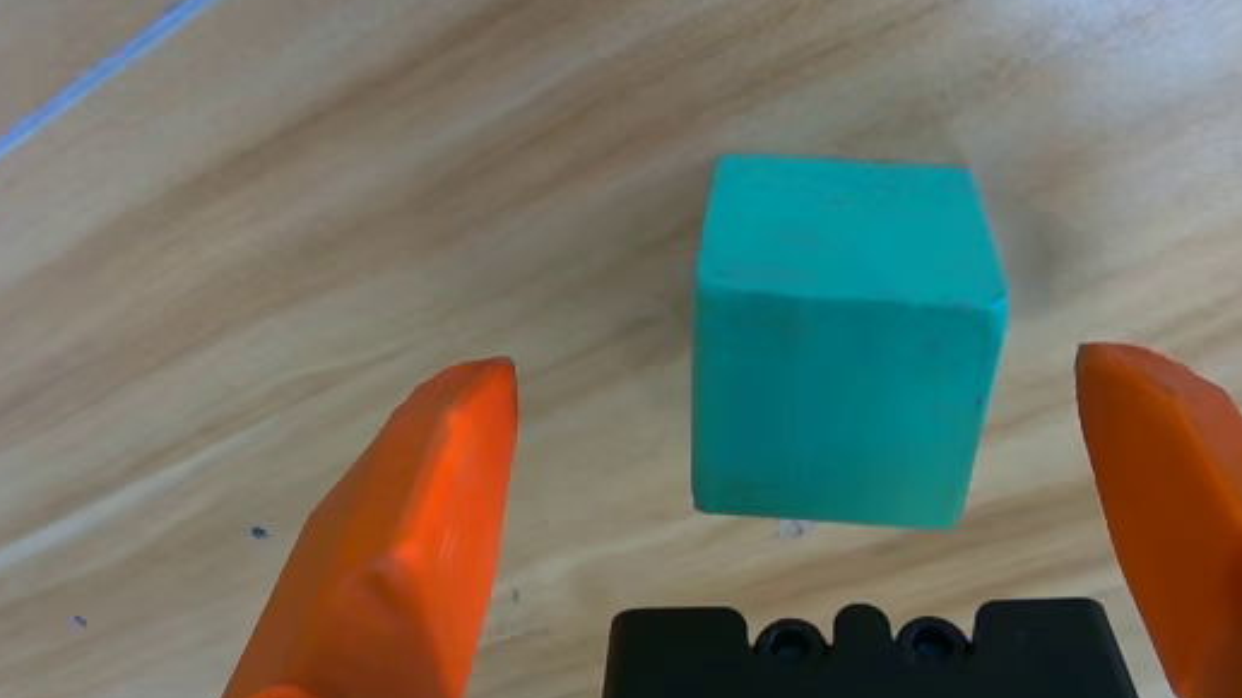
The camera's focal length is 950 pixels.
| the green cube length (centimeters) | 5.5 |
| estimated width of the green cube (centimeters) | 3.9 |
